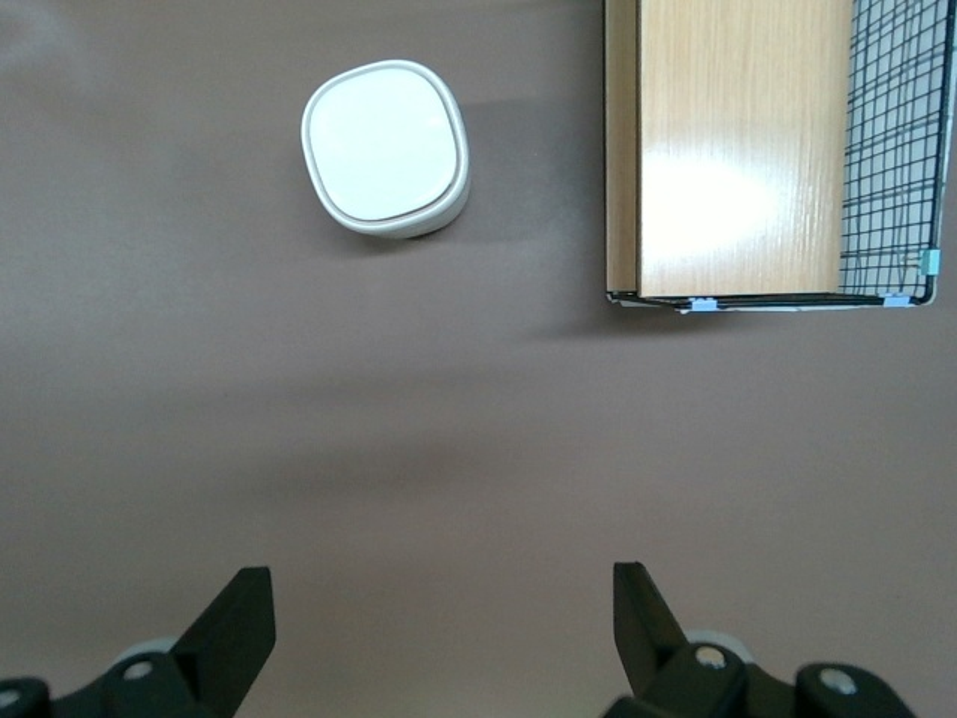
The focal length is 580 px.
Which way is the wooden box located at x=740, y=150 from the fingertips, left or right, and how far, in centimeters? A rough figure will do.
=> right 20 cm
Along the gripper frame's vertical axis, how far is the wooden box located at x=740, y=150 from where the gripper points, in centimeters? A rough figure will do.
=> up 17 cm
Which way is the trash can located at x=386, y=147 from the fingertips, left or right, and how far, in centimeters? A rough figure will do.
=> left 7 cm
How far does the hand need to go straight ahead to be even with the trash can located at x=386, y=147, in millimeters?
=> 335 mm
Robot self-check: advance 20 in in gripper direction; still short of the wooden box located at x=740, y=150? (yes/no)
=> no
